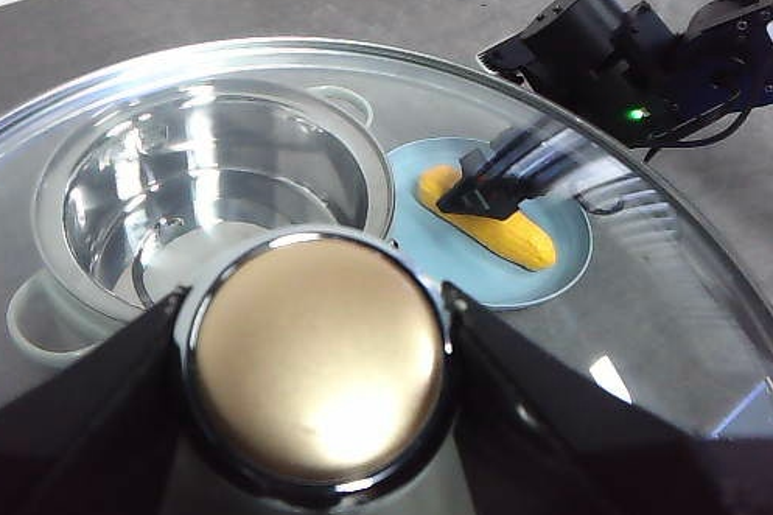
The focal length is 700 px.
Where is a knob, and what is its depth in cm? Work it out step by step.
Pixel: (316, 357)
Endpoints: (286, 229), (352, 501)
Span in pixels = √((352 - 286)² + (501 - 229)²) = 280 px
Actual span ≈ 3.9 cm
Distance from the camera = focal length · actual span / span in pixels = 700 · 3.9 / 280 = 9.8 cm
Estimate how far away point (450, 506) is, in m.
0.146
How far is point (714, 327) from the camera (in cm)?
17.2
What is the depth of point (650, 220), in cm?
18.4
